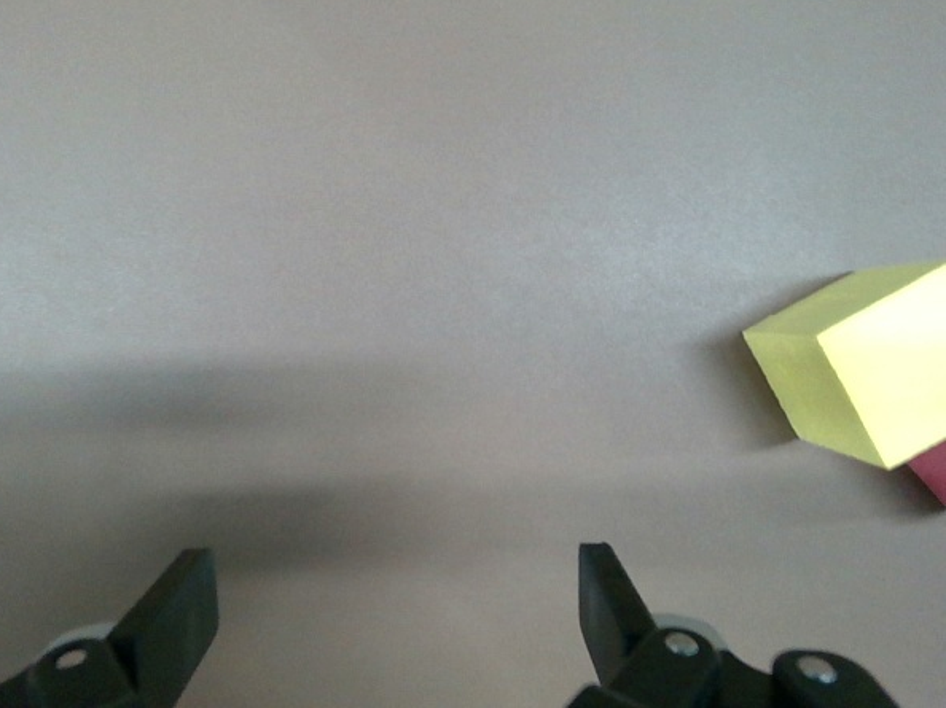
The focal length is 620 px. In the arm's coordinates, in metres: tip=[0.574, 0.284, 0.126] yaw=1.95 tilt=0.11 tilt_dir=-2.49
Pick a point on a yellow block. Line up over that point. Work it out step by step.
Yellow block: pixel (852, 358)
Where the gripper would land: (423, 452)
Error right in the picture ≈ 0.172 m
Error up in the picture ≈ 0.045 m
Picture right, in the arm's axes = (cos(yaw), sin(yaw)) = (cos(1.95), sin(1.95)) = (-0.370, 0.929)
Picture up, in the arm's axes = (-sin(yaw), cos(yaw)) = (-0.929, -0.370)
Move = error right * picture right + error up * picture up = 0.172 * (-0.370, 0.929) + 0.045 * (-0.929, -0.370) = (-0.105, 0.143) m
Goal = tip + move = (0.574, 0.284) + (-0.105, 0.143) = (0.469, 0.427) m
Distance to move = sqrt((-0.105)^2 + 0.143^2) = 0.177 m
Lined up already (within 0.02 m)? 0.177 >= 0.02, so no
